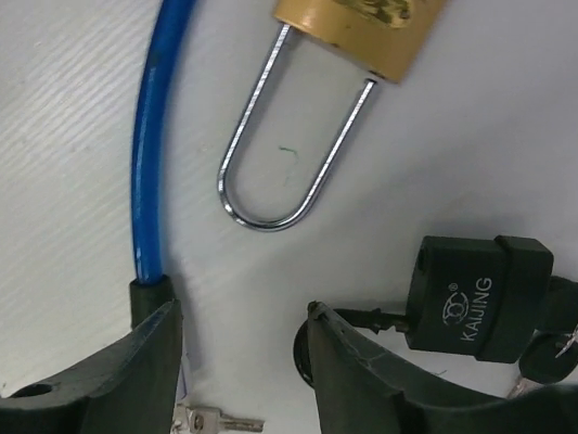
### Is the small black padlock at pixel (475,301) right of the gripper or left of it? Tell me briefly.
I'm going with right.

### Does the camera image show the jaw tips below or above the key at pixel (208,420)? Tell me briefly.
The jaw tips appear above the key at pixel (208,420) in the camera image.

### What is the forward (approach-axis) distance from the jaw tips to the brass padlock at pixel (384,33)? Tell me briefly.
Close to 8.3 cm.

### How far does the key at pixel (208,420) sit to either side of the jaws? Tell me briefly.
2.1 cm to the left to line up with the key at pixel (208,420).

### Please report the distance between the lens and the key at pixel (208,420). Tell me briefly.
The key at pixel (208,420) sits about 23.3 cm away.

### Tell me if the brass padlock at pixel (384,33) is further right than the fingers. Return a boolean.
True

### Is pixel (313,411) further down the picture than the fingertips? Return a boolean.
True.

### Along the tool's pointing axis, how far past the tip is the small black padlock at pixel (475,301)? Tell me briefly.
1.7 cm along the approach axis.

